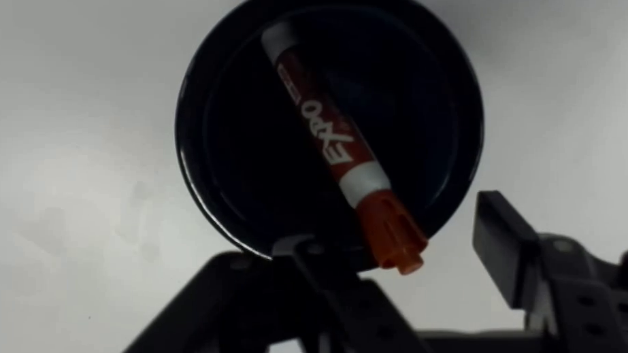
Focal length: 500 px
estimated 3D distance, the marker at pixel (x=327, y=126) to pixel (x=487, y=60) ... 4.5 in.
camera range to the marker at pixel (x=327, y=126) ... 7.3 in.
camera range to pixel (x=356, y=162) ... 7.0 in.
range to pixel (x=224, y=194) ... 6.6 in.
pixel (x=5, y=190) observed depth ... 10.1 in.
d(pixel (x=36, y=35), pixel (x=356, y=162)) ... 6.5 in.
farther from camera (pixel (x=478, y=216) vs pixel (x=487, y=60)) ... Pixel (x=487, y=60).
